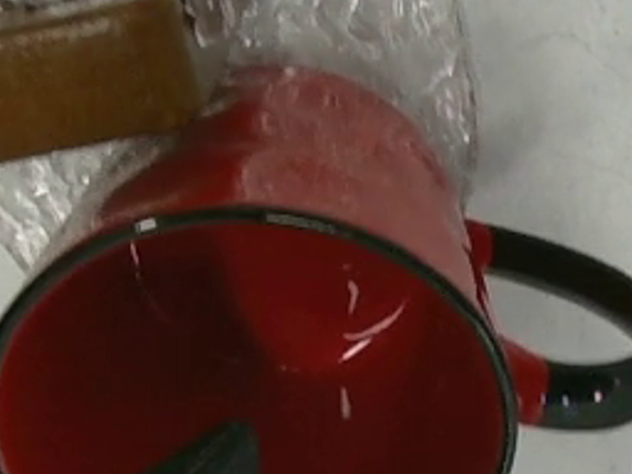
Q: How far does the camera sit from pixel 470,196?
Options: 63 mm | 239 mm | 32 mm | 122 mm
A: 239 mm
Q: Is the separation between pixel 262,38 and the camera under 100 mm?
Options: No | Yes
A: No
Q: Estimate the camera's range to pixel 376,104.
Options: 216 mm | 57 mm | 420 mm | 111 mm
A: 216 mm
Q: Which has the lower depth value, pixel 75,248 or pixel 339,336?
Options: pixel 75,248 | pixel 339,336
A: pixel 75,248
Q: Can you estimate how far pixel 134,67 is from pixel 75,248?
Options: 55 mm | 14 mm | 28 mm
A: 28 mm
